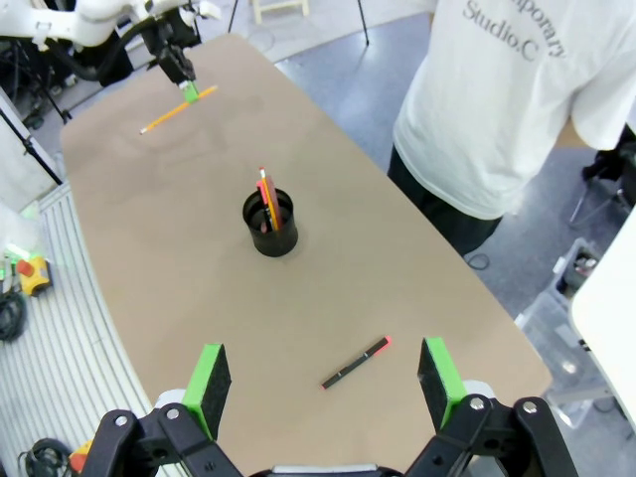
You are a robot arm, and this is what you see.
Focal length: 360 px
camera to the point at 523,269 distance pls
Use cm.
Roughly 158.9 cm.
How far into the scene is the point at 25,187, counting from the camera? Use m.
About 1.570 m.
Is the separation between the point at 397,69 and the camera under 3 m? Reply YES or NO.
YES
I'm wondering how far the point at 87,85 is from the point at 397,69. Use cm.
Best guess: 238.5 cm.
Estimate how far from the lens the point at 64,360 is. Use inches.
Roughly 27.1 in.
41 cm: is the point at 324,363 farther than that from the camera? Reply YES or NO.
YES
